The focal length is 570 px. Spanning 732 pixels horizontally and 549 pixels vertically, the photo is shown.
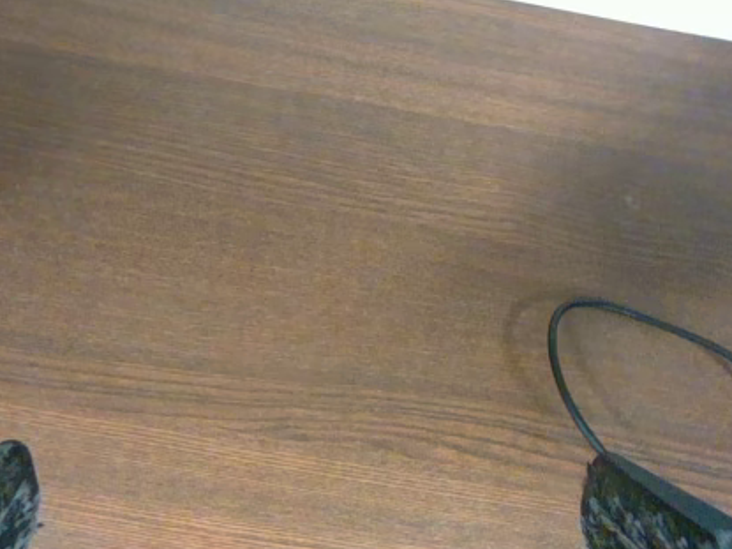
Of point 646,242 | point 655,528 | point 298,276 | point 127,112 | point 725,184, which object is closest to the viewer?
point 655,528

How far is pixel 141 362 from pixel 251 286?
0.297 ft

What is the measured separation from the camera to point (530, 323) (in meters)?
0.431

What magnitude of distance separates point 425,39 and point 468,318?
260mm

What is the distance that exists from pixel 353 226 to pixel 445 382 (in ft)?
0.435

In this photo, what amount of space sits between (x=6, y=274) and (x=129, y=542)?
20.1cm

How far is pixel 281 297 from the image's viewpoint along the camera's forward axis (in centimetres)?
40.7

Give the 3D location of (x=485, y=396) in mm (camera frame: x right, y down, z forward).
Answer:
(82, 85, 405)

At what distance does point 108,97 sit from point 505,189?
0.328 metres

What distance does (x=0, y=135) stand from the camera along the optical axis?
41.8 cm

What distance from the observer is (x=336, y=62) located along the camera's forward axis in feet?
1.614

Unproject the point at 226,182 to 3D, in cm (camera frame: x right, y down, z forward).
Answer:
(-10.8, -7.0, 43.4)

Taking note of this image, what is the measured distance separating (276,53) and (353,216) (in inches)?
6.53

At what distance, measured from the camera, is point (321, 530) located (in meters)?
0.356

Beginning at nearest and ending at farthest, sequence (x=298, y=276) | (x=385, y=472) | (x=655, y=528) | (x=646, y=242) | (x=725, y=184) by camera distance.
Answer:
1. (x=655, y=528)
2. (x=385, y=472)
3. (x=298, y=276)
4. (x=646, y=242)
5. (x=725, y=184)

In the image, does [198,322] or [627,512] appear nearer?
[627,512]

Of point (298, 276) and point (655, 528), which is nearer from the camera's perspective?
point (655, 528)

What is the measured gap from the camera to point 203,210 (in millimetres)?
422

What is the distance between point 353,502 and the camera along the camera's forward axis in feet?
1.198

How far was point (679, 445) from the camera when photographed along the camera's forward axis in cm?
41.5

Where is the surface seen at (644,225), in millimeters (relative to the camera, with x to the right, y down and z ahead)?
(224, -40, 480)

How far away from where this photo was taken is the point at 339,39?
0.502m

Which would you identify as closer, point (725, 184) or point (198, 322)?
point (198, 322)
